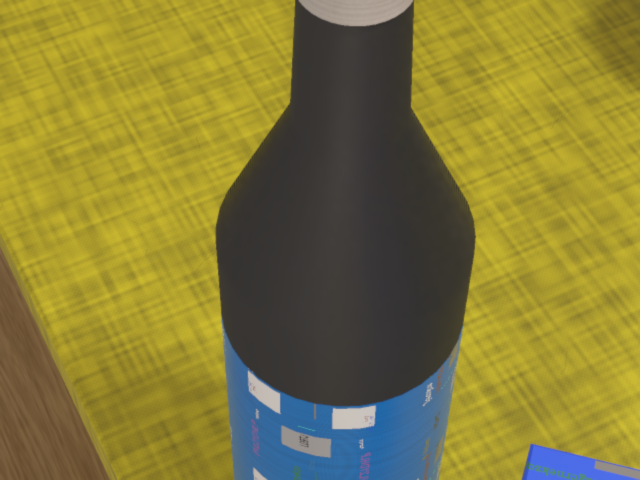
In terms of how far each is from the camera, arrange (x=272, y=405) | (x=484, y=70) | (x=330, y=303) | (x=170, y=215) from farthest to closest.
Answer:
(x=484, y=70)
(x=170, y=215)
(x=272, y=405)
(x=330, y=303)

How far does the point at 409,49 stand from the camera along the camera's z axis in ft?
1.17

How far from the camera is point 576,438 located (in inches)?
23.42

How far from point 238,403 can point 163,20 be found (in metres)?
0.32

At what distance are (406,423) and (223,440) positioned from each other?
160 millimetres

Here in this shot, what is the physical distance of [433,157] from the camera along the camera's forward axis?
39.6 centimetres

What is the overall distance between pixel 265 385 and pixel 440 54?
32.9 cm

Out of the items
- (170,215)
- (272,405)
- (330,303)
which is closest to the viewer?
(330,303)

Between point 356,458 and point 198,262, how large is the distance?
0.689ft

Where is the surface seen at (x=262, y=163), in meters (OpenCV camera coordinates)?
(-0.016, -0.021, 0.396)

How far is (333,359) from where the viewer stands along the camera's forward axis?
1.344 feet

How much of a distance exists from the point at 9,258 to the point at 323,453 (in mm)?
260

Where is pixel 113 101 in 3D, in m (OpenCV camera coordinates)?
(-0.100, -0.067, 0.704)

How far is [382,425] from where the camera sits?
0.44m

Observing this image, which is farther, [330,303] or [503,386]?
[503,386]

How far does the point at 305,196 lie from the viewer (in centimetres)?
38.2

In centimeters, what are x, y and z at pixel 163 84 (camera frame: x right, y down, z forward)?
(-7.7, -7.6, 71.1)

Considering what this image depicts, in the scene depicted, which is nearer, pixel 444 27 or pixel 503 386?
pixel 503 386

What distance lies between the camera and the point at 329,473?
46.4 centimetres

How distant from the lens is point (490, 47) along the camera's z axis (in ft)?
2.39

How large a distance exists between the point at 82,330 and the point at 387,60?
1.017 ft

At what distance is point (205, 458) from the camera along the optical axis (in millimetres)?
588

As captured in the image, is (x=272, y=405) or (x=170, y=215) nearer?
(x=272, y=405)
